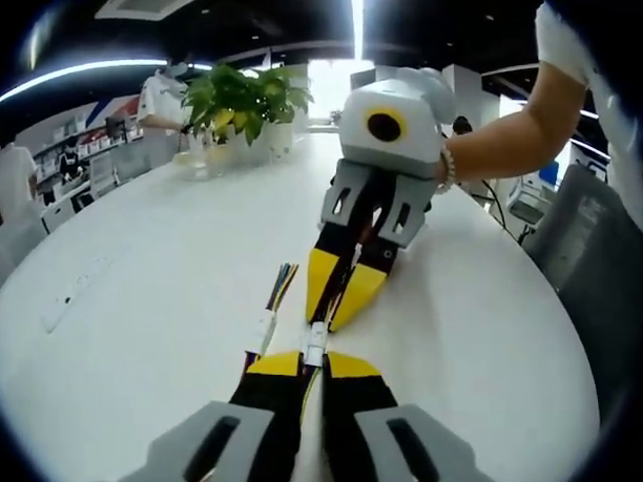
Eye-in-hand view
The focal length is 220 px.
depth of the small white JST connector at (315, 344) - 13 cm.
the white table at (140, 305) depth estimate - 14 cm.
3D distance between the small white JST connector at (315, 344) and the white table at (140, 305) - 16 cm.
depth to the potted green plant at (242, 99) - 45 cm.
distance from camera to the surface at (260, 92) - 46 cm.
